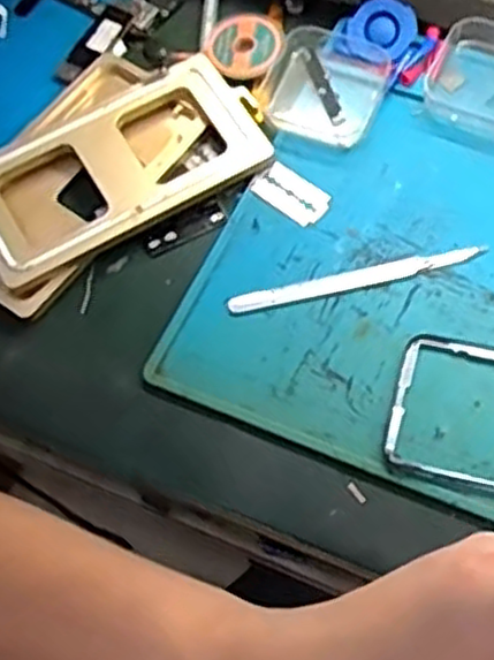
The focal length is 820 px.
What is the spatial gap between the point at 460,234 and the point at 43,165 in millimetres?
224

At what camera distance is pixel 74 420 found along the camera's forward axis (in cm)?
40.7

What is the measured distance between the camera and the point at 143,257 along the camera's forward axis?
43.6cm

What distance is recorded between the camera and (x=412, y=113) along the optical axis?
445mm

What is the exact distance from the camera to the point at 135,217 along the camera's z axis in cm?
43.2

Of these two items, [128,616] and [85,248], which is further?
[85,248]

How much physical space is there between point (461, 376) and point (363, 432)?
54 millimetres

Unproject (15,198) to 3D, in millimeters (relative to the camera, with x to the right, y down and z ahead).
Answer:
(-120, -69, 456)

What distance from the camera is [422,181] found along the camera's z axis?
0.428m

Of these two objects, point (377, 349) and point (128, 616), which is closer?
point (128, 616)

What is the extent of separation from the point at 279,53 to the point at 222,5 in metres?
0.056

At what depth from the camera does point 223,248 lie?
430 mm

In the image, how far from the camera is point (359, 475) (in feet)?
1.194

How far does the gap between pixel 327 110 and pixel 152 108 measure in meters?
0.096

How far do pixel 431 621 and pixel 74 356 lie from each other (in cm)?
25.5

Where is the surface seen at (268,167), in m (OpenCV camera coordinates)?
(0.013, -0.086, 0.444)

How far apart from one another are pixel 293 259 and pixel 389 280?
0.167 ft

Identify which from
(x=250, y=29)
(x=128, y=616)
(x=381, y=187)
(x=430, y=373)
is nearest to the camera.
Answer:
(x=128, y=616)

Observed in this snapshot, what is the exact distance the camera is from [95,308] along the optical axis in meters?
0.427

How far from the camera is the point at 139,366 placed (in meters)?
0.406

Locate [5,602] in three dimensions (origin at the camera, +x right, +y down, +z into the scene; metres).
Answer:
(-0.081, 0.092, 0.283)

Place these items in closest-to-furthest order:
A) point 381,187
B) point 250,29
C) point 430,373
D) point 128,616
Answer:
point 128,616, point 430,373, point 381,187, point 250,29

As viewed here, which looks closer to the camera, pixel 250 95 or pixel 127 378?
pixel 127 378
